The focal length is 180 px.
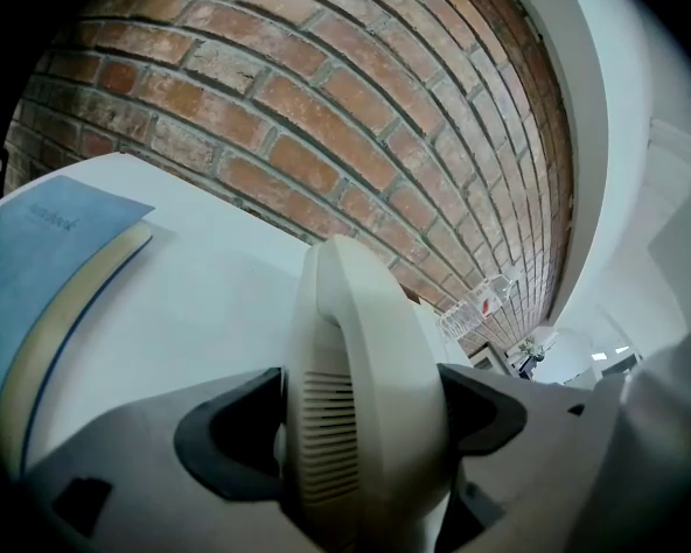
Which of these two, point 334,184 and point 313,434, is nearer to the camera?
point 313,434

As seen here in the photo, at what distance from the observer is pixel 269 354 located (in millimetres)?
118

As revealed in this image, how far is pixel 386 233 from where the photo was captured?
0.330 meters

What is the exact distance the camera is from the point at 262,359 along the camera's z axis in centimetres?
11.0

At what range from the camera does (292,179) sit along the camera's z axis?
241 mm

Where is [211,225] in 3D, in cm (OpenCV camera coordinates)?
(-15.3, -5.9, 17.4)

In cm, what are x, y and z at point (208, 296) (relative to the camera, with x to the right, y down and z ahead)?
(-10.5, 1.5, 11.7)

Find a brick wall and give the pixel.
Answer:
(274, 103)

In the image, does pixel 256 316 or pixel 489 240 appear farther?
pixel 489 240

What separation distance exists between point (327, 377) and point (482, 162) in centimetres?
43.7

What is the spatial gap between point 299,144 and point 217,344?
0.842 feet

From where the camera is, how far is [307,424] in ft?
0.226

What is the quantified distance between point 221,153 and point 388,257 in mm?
343

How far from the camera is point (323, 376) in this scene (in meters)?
0.084

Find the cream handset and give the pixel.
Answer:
(356, 335)

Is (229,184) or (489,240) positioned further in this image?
(489,240)

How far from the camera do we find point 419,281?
0.433 m

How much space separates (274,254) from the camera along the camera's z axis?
0.215 metres

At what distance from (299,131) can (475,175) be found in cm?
33.3
